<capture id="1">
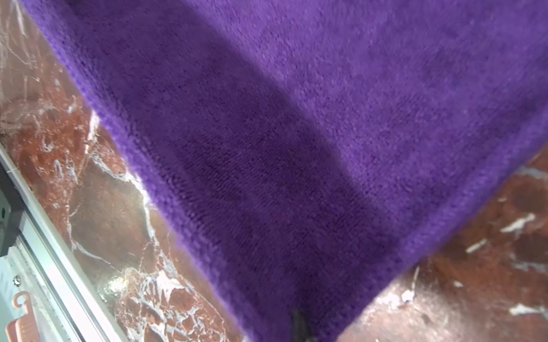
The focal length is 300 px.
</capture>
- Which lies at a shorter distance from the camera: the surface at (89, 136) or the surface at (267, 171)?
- the surface at (267, 171)
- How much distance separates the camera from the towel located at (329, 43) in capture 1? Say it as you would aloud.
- eleven centimetres
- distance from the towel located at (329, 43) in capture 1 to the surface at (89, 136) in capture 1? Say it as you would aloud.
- nineteen centimetres
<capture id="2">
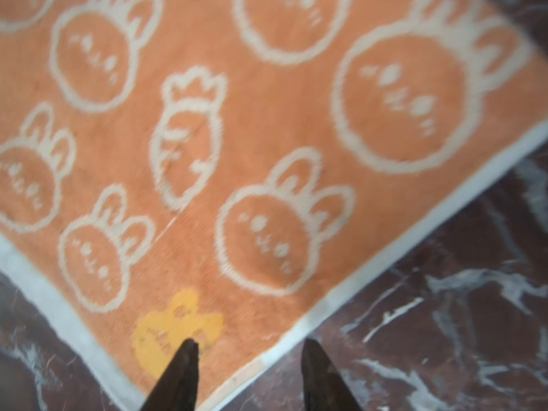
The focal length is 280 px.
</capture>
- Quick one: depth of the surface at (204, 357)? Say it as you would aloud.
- sixteen centimetres
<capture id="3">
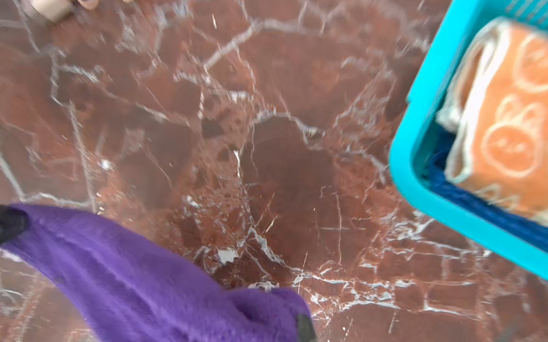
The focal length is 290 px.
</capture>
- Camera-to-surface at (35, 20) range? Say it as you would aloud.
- thirty-seven centimetres
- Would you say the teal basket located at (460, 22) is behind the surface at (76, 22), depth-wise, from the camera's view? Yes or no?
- no
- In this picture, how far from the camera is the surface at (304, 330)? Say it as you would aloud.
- eight centimetres
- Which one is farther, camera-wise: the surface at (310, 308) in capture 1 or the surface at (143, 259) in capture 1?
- the surface at (143, 259) in capture 1
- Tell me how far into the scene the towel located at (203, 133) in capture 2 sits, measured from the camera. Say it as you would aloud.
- thirteen centimetres
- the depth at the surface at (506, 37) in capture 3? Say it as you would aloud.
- twenty-three centimetres
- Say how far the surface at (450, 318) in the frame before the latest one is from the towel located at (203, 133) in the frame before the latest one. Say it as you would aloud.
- thirteen centimetres
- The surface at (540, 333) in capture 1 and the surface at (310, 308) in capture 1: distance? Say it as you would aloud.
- eight centimetres
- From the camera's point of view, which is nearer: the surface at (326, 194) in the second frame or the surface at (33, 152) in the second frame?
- the surface at (326, 194) in the second frame
